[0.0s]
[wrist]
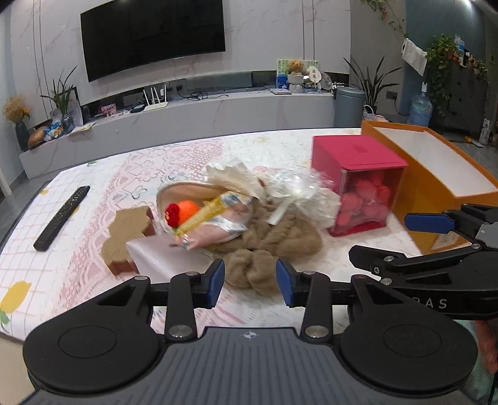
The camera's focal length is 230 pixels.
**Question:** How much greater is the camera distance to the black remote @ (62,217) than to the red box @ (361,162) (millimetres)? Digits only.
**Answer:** 108

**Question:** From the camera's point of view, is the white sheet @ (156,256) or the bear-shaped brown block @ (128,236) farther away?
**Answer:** bear-shaped brown block

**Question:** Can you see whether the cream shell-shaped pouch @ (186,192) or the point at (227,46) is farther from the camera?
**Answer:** point at (227,46)

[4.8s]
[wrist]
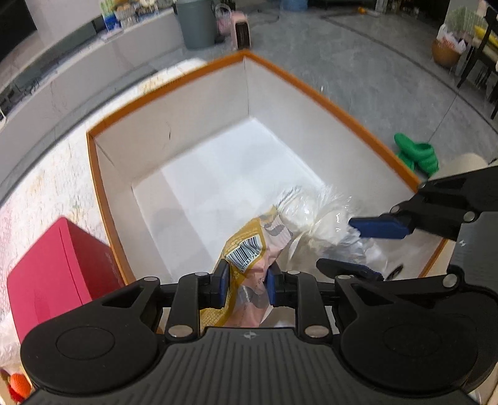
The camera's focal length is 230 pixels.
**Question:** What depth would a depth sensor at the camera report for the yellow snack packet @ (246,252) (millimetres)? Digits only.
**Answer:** 132

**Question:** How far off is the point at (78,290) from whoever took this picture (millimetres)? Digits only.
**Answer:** 120

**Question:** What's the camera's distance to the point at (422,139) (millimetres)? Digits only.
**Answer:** 805

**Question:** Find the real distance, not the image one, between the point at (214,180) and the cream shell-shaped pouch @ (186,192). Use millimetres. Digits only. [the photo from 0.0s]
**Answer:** 51

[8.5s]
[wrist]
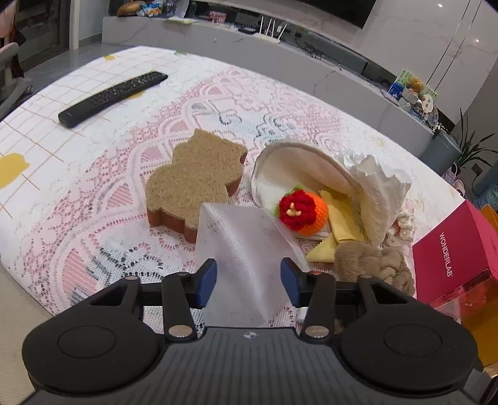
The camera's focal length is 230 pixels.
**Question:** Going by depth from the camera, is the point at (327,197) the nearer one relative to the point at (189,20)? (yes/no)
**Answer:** Yes

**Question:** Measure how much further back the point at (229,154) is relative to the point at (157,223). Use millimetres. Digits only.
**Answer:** 41

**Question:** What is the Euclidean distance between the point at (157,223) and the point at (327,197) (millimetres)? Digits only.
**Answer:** 174

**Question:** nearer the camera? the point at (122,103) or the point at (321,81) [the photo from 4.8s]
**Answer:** point at (122,103)

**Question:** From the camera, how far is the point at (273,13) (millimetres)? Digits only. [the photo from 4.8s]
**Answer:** 1578

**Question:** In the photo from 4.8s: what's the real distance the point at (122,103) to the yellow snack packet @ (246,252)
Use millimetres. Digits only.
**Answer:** 442

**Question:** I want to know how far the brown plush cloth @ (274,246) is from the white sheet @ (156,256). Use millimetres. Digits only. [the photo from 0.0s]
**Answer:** 145

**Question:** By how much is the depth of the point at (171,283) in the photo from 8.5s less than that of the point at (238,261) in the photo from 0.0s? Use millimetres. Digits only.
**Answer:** 175

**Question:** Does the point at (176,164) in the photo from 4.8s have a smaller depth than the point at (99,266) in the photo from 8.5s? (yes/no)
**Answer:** No

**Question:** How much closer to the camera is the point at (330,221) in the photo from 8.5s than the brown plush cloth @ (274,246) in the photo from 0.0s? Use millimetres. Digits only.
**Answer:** 53

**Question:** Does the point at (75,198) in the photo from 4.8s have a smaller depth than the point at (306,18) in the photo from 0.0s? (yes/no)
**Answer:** Yes

